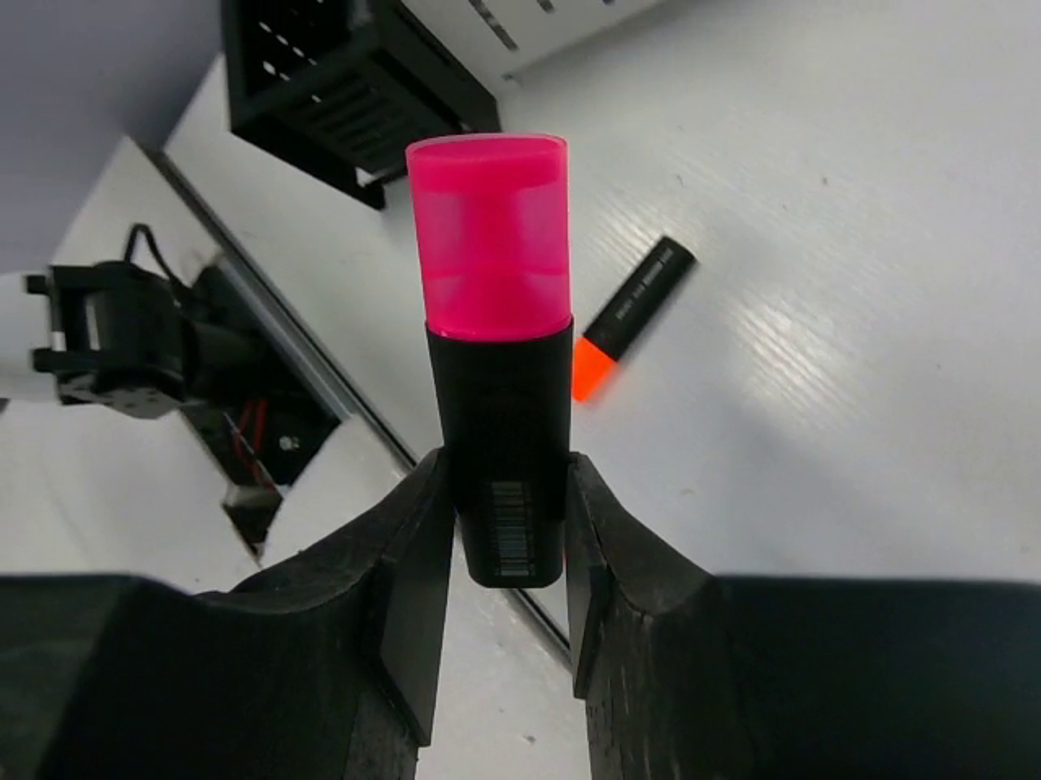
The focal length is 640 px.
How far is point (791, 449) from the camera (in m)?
0.324
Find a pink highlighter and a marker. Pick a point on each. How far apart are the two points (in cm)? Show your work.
Pink highlighter: pixel (490, 194), depth ≈ 9.9 cm
Marker: pixel (656, 277), depth ≈ 35.3 cm
Difference across the image ≈ 8.0 cm
Depth difference = 35.3 - 9.9 = 25.4 cm
Distance = √(difference across the image² + depth difference²) = √(8.0² + 25.4²) = 26.6 cm
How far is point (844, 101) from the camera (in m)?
0.331
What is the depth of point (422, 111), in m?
0.371
